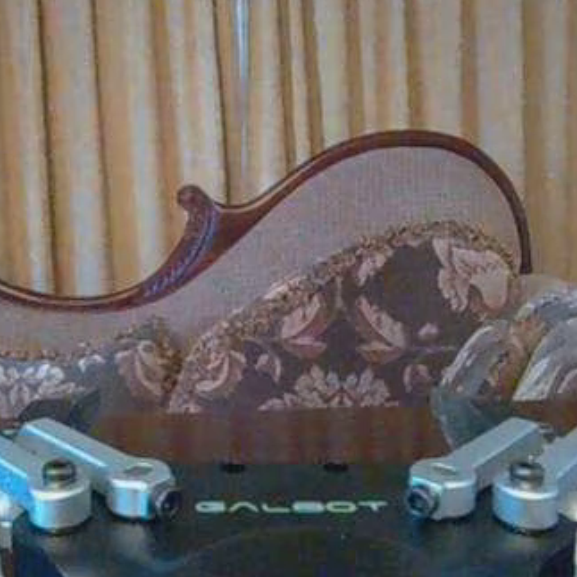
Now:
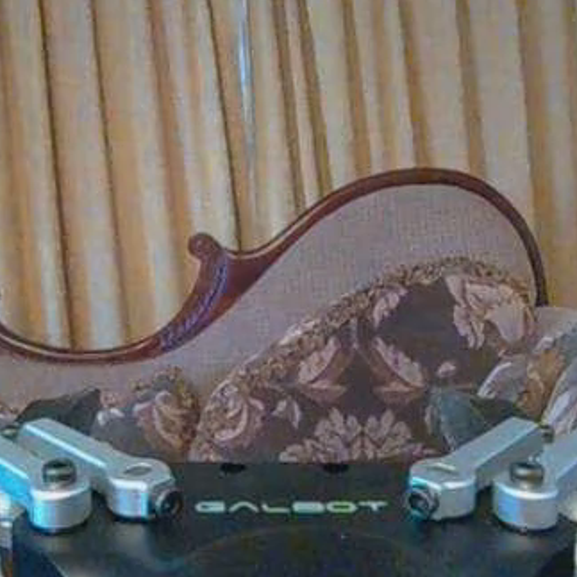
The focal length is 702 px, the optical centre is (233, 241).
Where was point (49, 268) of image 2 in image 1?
[35, 214]
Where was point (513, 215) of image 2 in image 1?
[503, 182]
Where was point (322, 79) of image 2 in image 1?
[320, 35]
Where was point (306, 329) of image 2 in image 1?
[291, 285]
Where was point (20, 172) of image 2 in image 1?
[9, 115]
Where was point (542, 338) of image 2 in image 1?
[524, 305]
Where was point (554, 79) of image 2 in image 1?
[554, 48]
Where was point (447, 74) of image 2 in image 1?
[446, 37]
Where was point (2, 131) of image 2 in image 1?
out of view
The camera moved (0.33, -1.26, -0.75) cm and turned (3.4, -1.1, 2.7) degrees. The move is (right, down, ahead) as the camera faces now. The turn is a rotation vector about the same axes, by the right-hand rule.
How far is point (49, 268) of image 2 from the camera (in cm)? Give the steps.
In image 1: (35, 214)
Lens distortion: small
Corrected for the turn = (35, 214) rotated by (-3.4, 1.1, -2.7) degrees = (49, 265)
Parallax in y = 265 - 268 = -3 px, too small to triangulate
Estimated depth ≈ 225.7 cm
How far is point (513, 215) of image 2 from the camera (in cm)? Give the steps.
In image 1: (503, 182)
Lens distortion: small
Corrected for the turn = (503, 182) rotated by (-3.4, 1.1, -2.7) degrees = (515, 210)
Parallax in y = 210 - 215 = -5 px, too small to triangulate
Estimated depth ≈ 169.1 cm
